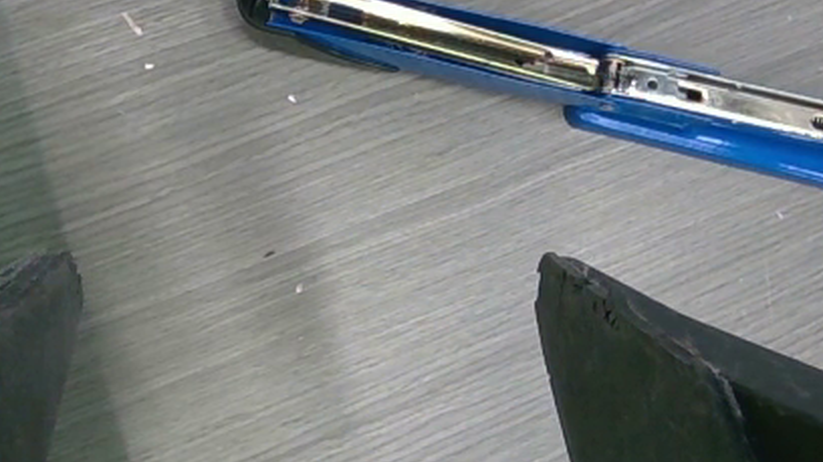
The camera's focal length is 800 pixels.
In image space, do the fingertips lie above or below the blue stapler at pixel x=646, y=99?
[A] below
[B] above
A

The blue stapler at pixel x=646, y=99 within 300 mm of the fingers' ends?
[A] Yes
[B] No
A

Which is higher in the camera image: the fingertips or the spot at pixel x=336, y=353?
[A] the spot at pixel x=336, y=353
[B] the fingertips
B

